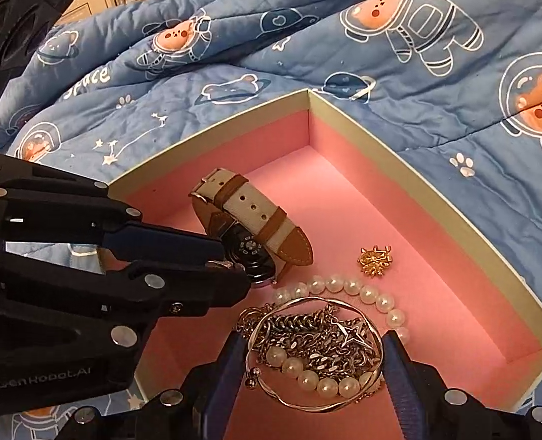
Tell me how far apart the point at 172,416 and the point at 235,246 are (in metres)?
0.108

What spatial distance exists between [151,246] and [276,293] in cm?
6.6

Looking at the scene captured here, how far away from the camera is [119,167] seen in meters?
0.228

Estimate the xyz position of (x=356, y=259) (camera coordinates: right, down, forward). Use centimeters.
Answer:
(4.6, 2.1, 16.3)

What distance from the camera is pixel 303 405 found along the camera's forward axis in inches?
4.88

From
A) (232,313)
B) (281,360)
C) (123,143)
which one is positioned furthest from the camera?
(123,143)

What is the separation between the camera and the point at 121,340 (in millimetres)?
66

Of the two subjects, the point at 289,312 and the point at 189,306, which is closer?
the point at 189,306

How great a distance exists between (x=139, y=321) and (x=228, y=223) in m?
0.101

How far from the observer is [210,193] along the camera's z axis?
13.0 centimetres

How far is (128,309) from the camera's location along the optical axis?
0.264 feet

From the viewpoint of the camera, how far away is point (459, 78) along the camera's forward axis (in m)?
0.183

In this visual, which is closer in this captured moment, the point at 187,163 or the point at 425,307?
the point at 425,307

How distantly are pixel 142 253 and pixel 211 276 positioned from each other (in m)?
0.035

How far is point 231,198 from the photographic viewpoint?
0.128 m

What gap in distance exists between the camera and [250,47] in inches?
11.21

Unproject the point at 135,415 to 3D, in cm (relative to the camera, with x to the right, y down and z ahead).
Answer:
(-4.2, 5.4, 7.1)

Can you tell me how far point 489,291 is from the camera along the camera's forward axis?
11.5 cm

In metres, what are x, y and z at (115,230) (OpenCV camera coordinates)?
(-0.064, 0.003, 0.115)

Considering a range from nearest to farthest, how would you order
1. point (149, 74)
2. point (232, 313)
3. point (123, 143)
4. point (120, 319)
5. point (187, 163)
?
point (120, 319), point (232, 313), point (187, 163), point (123, 143), point (149, 74)

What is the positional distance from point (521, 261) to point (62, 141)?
1.332ft

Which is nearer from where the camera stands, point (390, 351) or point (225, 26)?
point (390, 351)

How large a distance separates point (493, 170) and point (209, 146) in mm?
193
